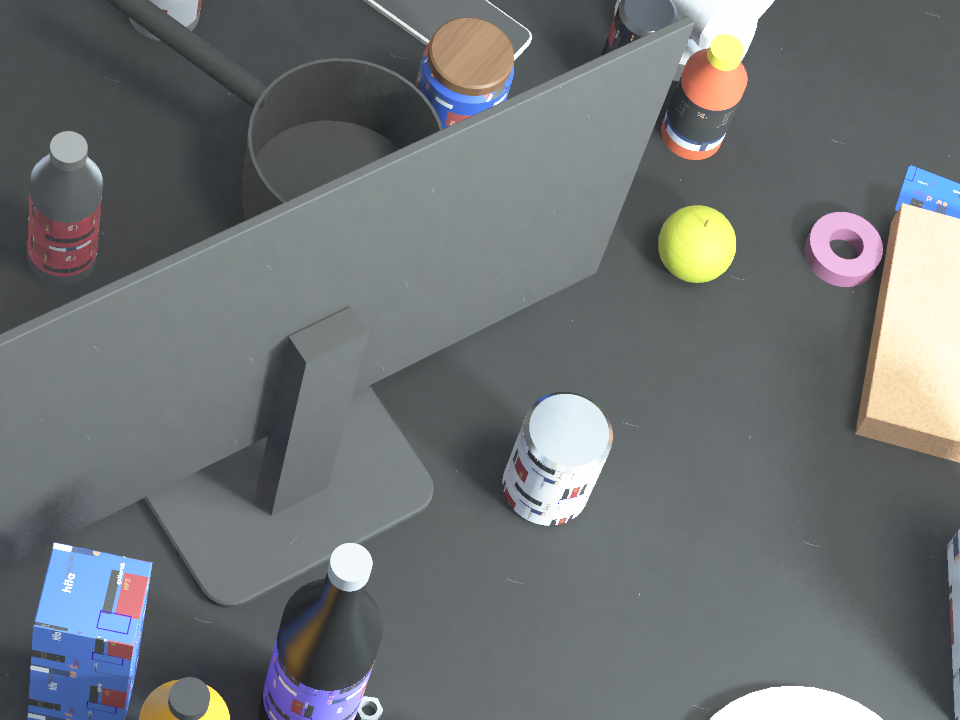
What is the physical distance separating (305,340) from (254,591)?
284 millimetres

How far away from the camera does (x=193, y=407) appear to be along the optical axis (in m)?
2.113

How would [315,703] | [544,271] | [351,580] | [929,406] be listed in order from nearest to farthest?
[351,580] → [315,703] → [544,271] → [929,406]

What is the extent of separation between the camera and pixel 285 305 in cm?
205.3

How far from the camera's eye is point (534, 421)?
2.295 meters

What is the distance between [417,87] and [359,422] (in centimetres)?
31.1

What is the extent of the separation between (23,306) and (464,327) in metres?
0.385

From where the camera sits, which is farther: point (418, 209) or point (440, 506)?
point (440, 506)

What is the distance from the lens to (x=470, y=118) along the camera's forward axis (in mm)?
1983

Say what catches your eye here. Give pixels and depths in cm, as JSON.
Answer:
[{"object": "box", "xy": [87, 635], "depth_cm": 203.7}]

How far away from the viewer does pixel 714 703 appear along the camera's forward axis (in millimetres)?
2324

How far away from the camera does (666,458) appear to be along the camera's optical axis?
242.4cm

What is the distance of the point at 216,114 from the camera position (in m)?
2.515

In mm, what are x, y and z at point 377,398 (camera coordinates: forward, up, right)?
(2395, -33, -87)

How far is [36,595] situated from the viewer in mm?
2272

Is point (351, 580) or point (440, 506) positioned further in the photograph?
point (440, 506)

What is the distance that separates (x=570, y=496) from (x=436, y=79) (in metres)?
0.389

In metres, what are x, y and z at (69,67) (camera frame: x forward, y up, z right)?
(2.513, 0.260, -0.365)
